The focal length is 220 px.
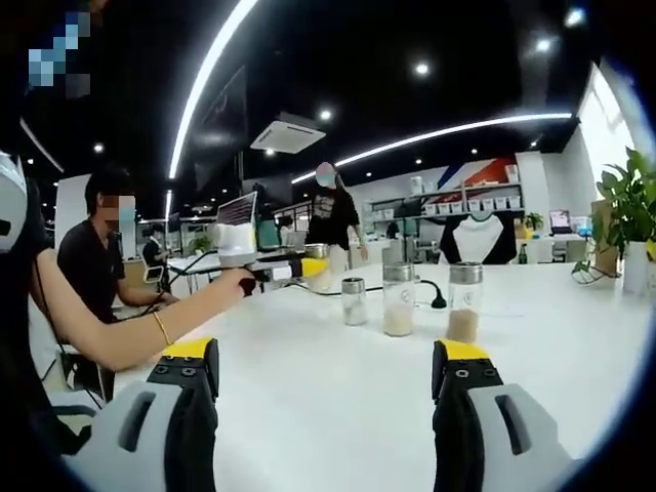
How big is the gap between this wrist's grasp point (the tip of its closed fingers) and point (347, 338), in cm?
24.8

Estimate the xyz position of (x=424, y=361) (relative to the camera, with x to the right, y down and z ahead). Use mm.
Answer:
(136, 157, 242)

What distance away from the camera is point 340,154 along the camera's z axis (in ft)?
15.442

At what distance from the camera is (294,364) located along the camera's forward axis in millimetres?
277

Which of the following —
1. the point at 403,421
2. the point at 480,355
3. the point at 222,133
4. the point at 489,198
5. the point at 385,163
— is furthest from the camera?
the point at 385,163

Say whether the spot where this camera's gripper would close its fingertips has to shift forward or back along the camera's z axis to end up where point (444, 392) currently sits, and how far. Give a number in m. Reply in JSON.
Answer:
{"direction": "back", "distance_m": 0.067}

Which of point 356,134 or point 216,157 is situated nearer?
point 216,157

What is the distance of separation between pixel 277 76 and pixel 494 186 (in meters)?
4.563

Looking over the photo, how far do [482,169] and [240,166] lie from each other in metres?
5.215

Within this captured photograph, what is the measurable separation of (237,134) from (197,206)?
18.927 ft

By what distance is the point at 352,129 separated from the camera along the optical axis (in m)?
3.571

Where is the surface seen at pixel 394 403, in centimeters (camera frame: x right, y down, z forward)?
(7.3, 16.6, 17.5)

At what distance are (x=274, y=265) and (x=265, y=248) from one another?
1.693 meters

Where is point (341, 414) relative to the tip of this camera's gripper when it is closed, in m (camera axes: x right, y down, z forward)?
(0.006, 0.115, 0.042)

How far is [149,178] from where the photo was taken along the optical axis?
144.48 inches

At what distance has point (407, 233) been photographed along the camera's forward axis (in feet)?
12.419

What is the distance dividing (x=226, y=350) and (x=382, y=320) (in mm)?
307

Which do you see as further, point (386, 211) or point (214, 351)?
point (386, 211)

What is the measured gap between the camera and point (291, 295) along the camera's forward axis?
0.674m

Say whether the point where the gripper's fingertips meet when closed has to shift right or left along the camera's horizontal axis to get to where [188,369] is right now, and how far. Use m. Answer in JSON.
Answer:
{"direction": "left", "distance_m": 0.072}

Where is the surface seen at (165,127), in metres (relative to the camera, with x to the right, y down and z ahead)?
(-2.406, -1.791, 2.220)

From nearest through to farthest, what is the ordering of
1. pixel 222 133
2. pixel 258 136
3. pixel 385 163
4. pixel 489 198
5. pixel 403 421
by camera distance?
pixel 403 421 → pixel 222 133 → pixel 258 136 → pixel 489 198 → pixel 385 163

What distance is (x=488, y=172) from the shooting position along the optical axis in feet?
12.175

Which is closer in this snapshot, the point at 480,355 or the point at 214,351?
the point at 480,355

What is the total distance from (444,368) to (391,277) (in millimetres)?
261

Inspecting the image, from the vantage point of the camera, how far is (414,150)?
4574mm

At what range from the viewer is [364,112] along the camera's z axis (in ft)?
9.824
